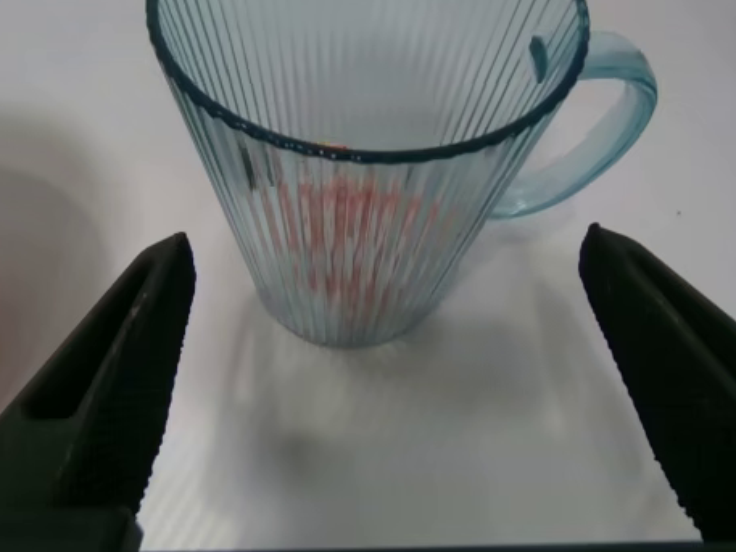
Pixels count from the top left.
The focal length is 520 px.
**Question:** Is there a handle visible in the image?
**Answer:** Yes, a curved handle is visible.

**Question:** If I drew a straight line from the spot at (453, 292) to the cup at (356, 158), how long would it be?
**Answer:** Approx. 117 mm

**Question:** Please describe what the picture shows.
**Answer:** A transparent, ribbed, pale-blue cup with a handle stands on a white surface between two black gripper fingers, with something reddish visible through its side.

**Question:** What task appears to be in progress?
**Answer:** Possibly reaching for an object on a surface.

